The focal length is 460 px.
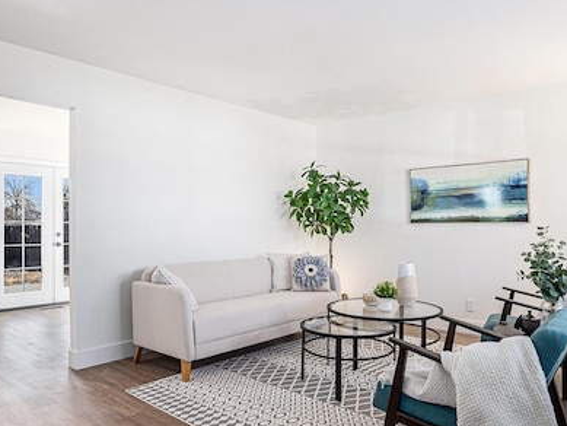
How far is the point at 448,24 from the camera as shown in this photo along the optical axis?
307cm

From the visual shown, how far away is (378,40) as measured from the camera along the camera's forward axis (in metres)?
3.35

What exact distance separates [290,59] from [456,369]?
2.74 m

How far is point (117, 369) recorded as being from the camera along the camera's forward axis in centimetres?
382

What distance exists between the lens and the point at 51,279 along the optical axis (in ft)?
22.8

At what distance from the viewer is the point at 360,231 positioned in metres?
5.85

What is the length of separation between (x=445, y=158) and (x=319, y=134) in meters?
1.84

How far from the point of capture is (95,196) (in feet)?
13.0

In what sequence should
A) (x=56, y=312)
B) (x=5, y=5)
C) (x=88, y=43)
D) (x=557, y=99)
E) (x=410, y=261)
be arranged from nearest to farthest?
(x=5, y=5) → (x=88, y=43) → (x=557, y=99) → (x=410, y=261) → (x=56, y=312)

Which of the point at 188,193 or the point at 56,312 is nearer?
the point at 188,193

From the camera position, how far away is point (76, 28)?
318 centimetres

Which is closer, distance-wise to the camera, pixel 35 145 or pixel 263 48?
pixel 263 48

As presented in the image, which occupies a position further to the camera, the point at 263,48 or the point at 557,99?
the point at 557,99

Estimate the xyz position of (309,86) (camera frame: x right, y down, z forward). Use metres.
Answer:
(0.26, -1.24, 4.52)

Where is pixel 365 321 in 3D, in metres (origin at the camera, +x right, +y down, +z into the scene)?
(0.66, 0.88, 3.72)

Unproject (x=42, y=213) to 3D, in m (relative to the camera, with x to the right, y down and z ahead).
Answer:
(-3.58, 0.01, 6.93)

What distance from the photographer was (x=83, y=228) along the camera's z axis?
3.87 meters

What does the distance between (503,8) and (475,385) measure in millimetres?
2294

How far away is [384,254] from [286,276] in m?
1.34

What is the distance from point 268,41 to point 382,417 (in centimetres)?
267

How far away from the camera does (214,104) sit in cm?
501

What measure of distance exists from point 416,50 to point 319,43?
772 millimetres

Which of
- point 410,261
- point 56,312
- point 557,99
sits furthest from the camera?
point 56,312
